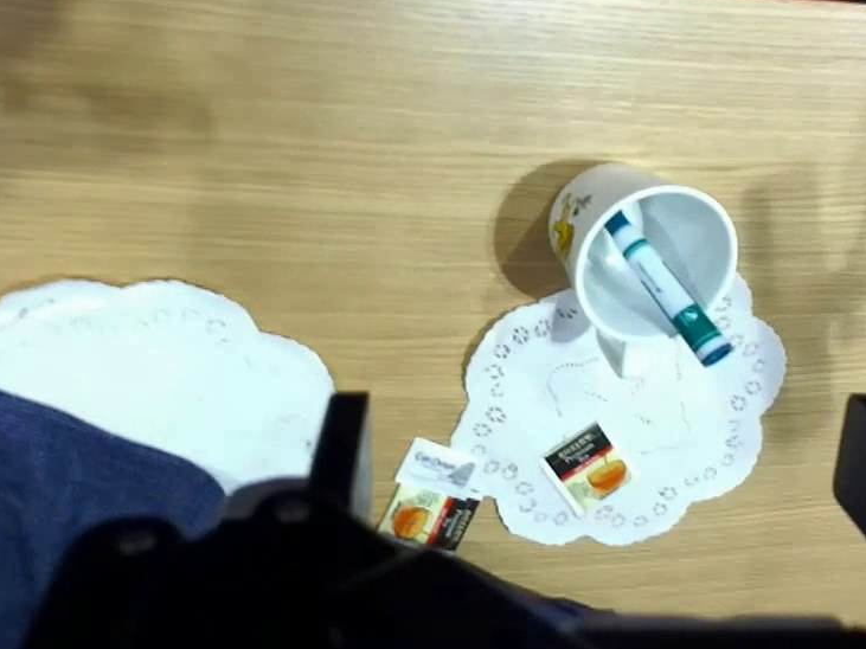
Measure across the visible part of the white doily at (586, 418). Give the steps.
Actual size: about 24.1 cm
Edge pixels: (455, 429), (772, 403)
Size in pixels = sqrt((772 - 455)^2 + (429 - 403)^2) = 318 px
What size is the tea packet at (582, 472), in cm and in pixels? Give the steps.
Actual size: about 4.8 cm
Edge pixels: (560, 487), (615, 451)
Size in pixels = sqrt((615 - 560)^2 + (487 - 451)^2) = 66 px
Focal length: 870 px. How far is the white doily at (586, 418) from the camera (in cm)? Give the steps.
Distance = focal length * actual size / size in pixels = 870 * 24.1 / 318 = 65.9 cm
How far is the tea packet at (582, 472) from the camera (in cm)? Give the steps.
Distance = focal length * actual size / size in pixels = 870 * 4.8 / 66 = 63.3 cm
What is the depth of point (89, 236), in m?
0.51
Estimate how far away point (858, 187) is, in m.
0.59
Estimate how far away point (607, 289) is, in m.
0.54
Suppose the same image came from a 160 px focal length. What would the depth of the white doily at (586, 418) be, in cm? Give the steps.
Distance = focal length * actual size / size in pixels = 160 * 24.1 / 318 = 12.1 cm
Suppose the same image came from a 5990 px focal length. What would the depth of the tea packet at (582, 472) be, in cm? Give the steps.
Distance = focal length * actual size / size in pixels = 5990 * 4.8 / 66 = 435.6 cm
